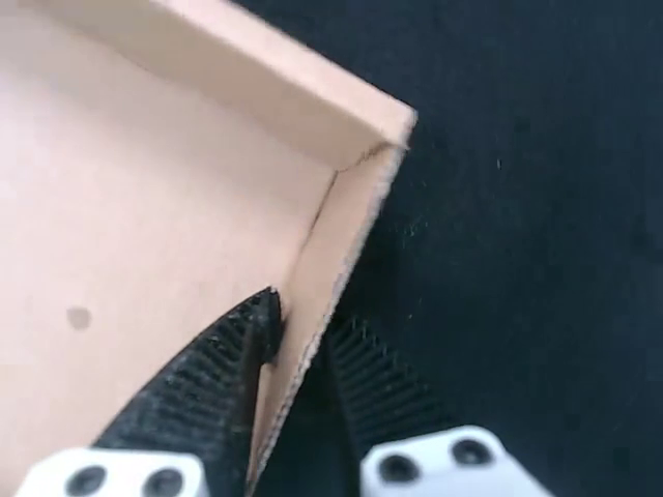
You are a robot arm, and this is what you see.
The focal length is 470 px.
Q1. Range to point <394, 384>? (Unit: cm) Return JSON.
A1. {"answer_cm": 9.9}

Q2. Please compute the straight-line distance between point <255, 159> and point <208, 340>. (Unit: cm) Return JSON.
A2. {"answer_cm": 6.0}

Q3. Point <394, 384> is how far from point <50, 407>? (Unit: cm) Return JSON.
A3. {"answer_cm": 10.4}

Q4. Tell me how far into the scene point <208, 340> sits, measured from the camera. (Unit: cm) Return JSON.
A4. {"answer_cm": 11.1}

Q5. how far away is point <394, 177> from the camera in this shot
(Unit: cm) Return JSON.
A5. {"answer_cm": 15.3}

